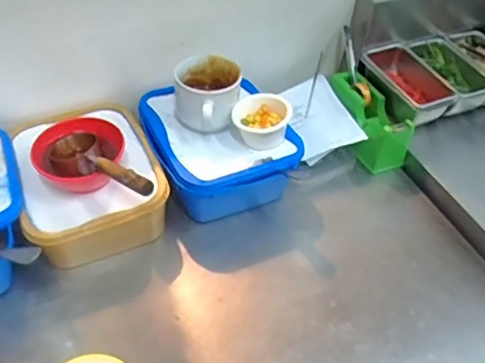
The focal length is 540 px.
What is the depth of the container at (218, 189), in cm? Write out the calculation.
Endpoints: (148, 141), (303, 141)
True span ~ 20.2 cm
Span in the image = 303 - 148 = 155 px
Depth = focal length * true span / span in the image = 540 * 20.2 / 155 = 70.4 cm
